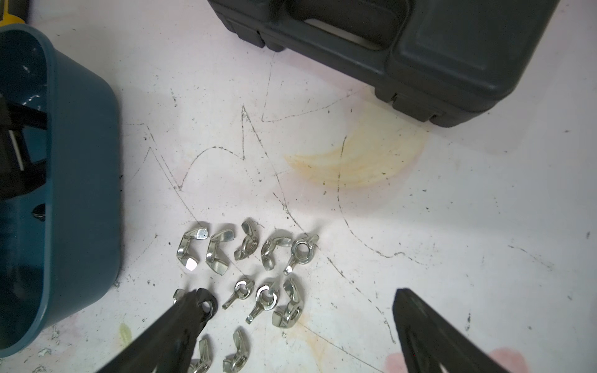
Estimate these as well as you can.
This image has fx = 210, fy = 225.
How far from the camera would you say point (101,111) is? 7.9 inches.
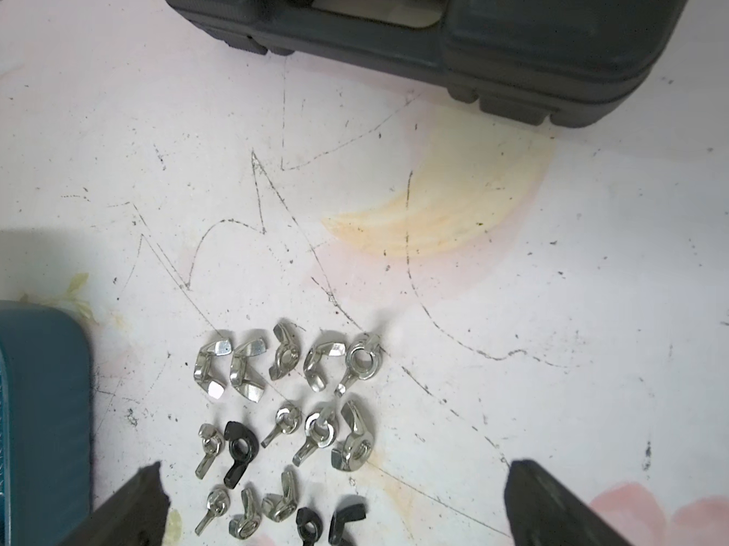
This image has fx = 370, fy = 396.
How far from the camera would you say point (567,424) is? 7.4 inches.
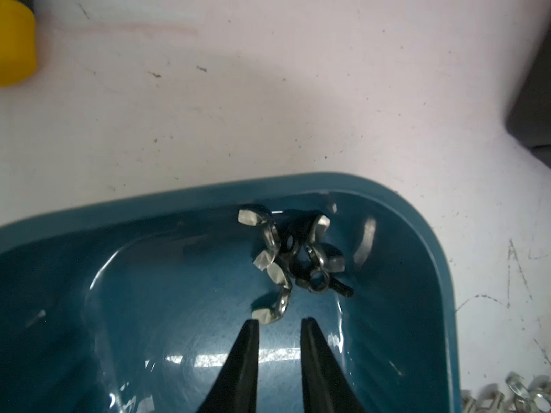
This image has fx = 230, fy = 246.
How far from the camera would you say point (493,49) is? 5.9 inches.
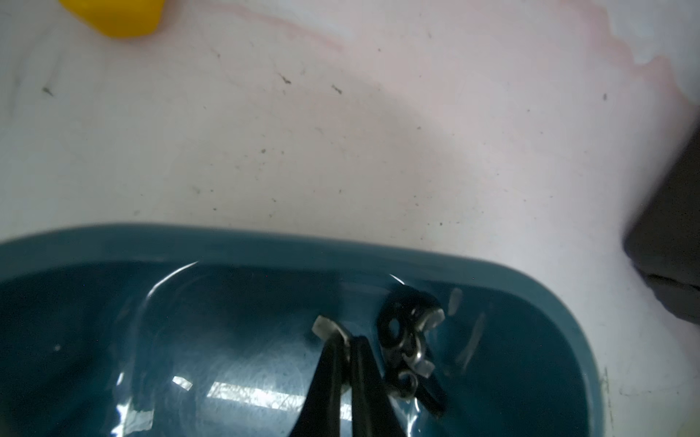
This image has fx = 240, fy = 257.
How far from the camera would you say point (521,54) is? 5.3 inches.
